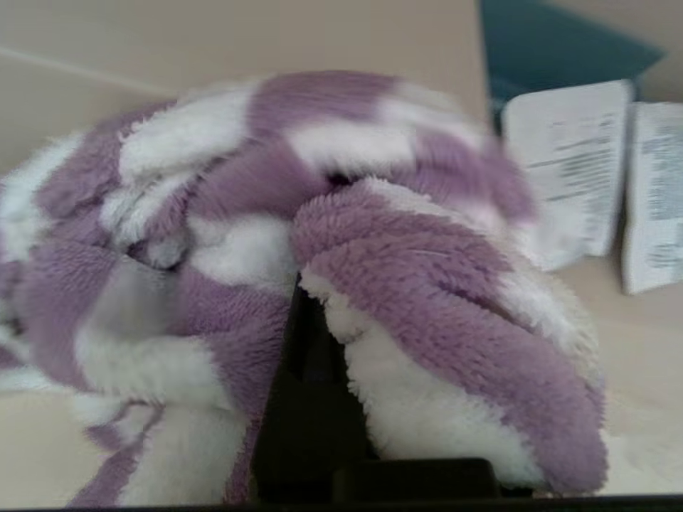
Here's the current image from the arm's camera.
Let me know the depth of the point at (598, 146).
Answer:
0.189 m.
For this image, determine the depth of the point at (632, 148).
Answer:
0.196 m.
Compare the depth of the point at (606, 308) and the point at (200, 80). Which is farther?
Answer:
The point at (606, 308).
